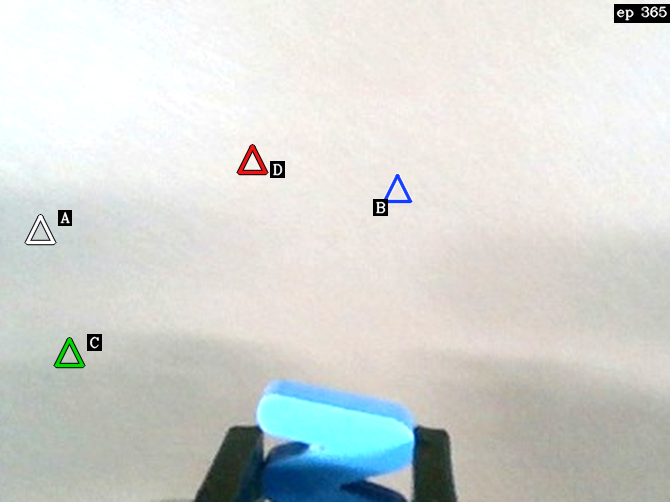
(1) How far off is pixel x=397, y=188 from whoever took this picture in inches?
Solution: ~9.5in
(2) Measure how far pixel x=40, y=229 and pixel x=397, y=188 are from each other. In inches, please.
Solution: ~4.7in
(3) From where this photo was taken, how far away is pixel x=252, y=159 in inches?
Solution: ~9.7in
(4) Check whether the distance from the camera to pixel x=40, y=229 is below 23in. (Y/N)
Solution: Y
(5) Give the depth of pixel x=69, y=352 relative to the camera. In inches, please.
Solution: ~10.2in
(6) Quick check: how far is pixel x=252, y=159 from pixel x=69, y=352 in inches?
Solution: ~3.5in
